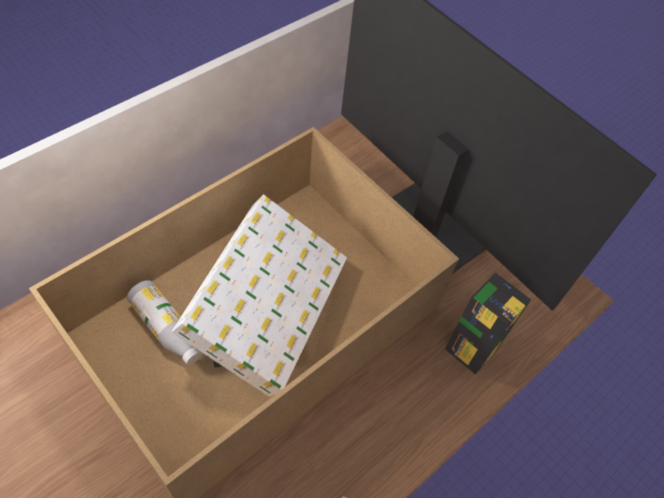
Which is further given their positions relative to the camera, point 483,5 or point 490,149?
point 483,5

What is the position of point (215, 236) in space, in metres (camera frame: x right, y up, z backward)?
(-0.236, 0.024, -1.289)

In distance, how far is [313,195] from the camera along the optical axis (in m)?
1.389

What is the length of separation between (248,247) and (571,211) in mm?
544

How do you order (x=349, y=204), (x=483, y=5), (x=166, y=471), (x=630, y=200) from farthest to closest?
(x=483, y=5) > (x=349, y=204) > (x=166, y=471) > (x=630, y=200)

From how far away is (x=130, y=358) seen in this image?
114.9cm

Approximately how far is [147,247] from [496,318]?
62.6 centimetres

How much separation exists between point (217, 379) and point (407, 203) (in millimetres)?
557

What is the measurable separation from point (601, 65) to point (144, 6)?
218.5cm

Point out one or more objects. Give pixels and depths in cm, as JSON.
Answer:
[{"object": "box", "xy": [262, 297], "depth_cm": 110.7}]

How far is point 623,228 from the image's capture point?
8.109ft

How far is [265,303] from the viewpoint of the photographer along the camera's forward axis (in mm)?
1106

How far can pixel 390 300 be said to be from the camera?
1.256 m

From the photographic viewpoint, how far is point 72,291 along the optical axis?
109.6 centimetres

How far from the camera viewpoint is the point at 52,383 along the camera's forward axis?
1117 millimetres

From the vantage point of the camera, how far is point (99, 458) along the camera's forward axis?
3.451 feet

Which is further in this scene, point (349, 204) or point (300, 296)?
point (349, 204)

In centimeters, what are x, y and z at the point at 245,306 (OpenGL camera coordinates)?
(-14.8, -9.8, -108.3)
